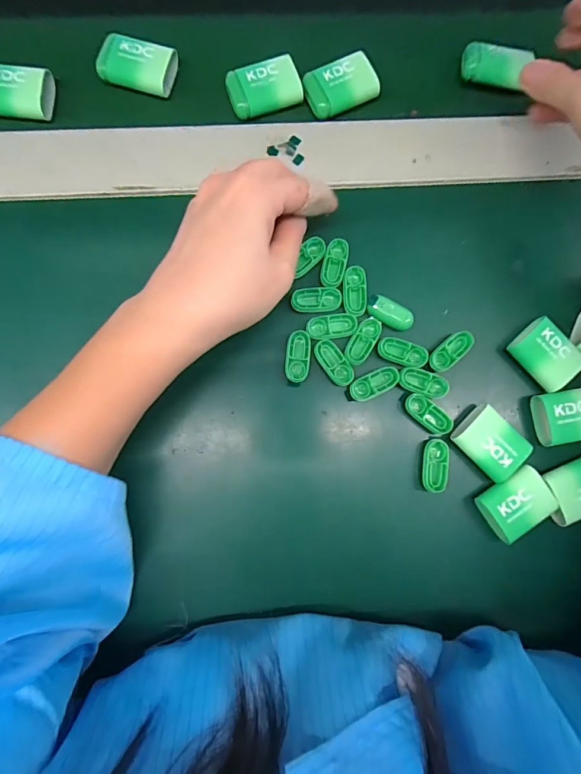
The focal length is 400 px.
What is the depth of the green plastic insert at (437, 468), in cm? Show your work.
Endpoints: (436, 438), (433, 493)
Real span ≈ 3.6 cm
Span in the image = √((436 − 433)² + (493 − 438)²) = 55 px
Distance = focal length × real span ÷ span in the image = 400 × 3.6 ÷ 55 = 26.2 cm
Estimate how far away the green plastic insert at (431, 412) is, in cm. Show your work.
Endpoints: (406, 397), (449, 433)
Real span ≈ 3.8 cm
Span in the image = √((449 − 406)² + (433 − 397)²) = 56 px
Distance = focal length × real span ÷ span in the image = 400 × 3.8 ÷ 56 = 27.1 cm
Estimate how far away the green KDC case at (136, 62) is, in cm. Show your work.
Endpoints: (97, 54), (176, 75)
Real span ≈ 5.9 cm
Span in the image = √((176 − 97)² + (75 − 54)²) = 82 px
Distance = focal length × real span ÷ span in the image = 400 × 5.9 ÷ 82 = 28.8 cm
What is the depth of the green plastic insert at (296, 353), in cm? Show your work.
Endpoints: (300, 330), (295, 384)
Real span ≈ 3.7 cm
Span in the image = √((300 − 295)² + (384 − 330)²) = 54 px
Distance = focal length × real span ÷ span in the image = 400 × 3.7 ÷ 54 = 27.4 cm
